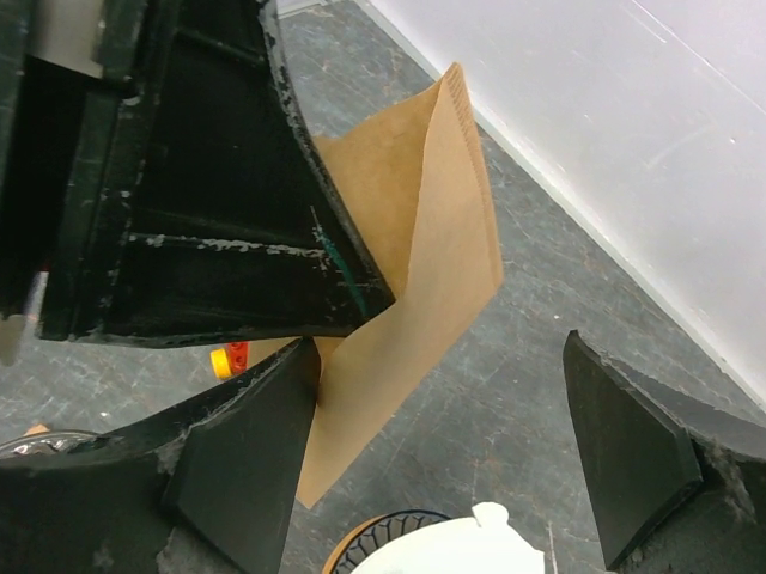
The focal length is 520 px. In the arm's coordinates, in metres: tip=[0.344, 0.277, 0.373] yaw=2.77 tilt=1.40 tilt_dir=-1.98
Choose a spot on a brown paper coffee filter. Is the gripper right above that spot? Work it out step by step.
Brown paper coffee filter: at (420, 263)
Going straight down, the gripper lands at: (432, 361)
Gap right in the picture ≈ -0.009 m
Gap up in the picture ≈ 0.020 m
Picture right, in the arm's axes = (cos(yaw), sin(yaw)) = (cos(2.77), sin(2.77)) = (-0.932, 0.363)
Picture up, in the arm's axes = (-sin(yaw), cos(yaw)) = (-0.363, -0.932)
Move = gap right · picture right + gap up · picture up = -0.009 · (-0.932, 0.363) + 0.020 · (-0.363, -0.932) = (0.001, -0.022) m
Target = tip + move = (0.344, 0.277) + (0.001, -0.022) = (0.345, 0.255) m
Distance to move = √(0.001² + (-0.022)²) = 0.022 m
Lined up (within 0.02 m)? 0.022 ≥ 0.02, so no
